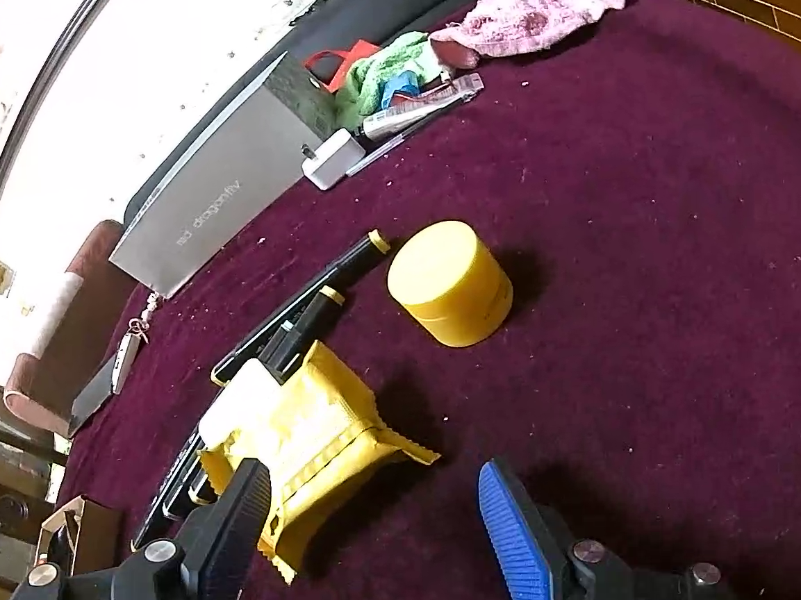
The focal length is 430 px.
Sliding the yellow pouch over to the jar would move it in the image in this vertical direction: up.
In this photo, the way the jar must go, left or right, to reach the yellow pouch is left.
